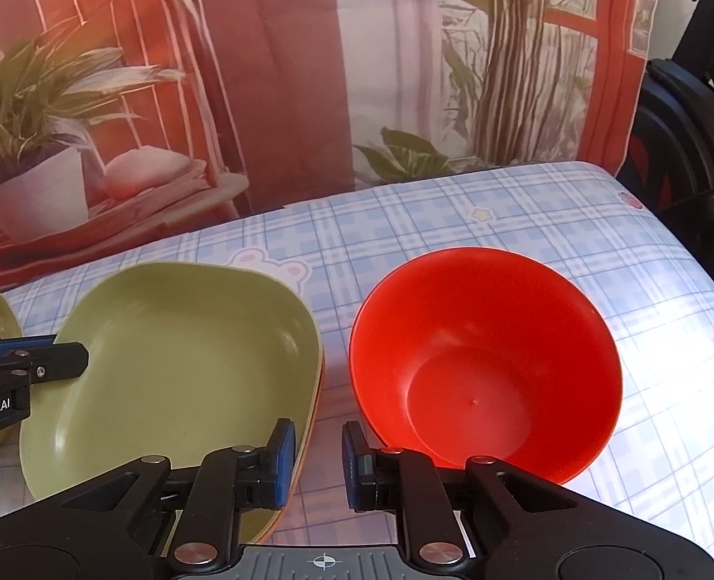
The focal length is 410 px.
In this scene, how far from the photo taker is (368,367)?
0.171 metres

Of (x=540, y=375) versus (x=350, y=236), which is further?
(x=350, y=236)

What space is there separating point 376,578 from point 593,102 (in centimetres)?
53.3

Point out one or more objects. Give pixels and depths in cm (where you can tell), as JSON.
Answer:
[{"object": "large green plate", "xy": [182, 357], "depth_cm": 18.7}, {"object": "black exercise machine", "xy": [713, 129]}, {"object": "red bowl", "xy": [482, 357], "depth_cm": 21.1}, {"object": "printed plant-and-chair backdrop", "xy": [116, 83], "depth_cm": 28.9}]

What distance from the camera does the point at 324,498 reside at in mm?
174

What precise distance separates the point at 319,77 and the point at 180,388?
30.6 centimetres

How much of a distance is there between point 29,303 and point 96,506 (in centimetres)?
31.1

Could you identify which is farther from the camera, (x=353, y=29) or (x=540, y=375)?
(x=353, y=29)

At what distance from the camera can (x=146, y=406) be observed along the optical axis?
0.176 metres

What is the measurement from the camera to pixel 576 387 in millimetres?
172

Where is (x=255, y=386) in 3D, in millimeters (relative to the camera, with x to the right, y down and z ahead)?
(-45, 43, 179)

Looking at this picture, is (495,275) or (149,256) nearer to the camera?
(495,275)

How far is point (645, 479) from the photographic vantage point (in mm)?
163

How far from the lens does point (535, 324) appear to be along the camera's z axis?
0.644ft

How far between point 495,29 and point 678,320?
306mm

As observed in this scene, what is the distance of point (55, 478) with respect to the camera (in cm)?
13.8

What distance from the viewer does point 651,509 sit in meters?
0.152

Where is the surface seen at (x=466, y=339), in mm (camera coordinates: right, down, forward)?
(58, 25, 214)
